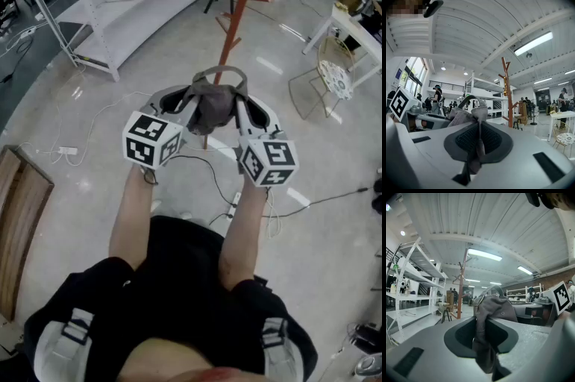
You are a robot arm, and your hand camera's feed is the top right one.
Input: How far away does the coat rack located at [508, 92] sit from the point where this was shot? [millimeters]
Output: I'd estimate 490 mm.
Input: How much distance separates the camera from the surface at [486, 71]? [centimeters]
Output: The surface at [486, 71] sits about 258.8 cm away.
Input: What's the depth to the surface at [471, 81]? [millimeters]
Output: Maybe 1548 mm.
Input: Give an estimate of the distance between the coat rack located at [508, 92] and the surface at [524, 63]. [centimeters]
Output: About 262.9 cm, straight-line.
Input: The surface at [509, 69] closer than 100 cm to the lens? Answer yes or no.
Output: No
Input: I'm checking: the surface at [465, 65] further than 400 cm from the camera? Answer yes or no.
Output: No
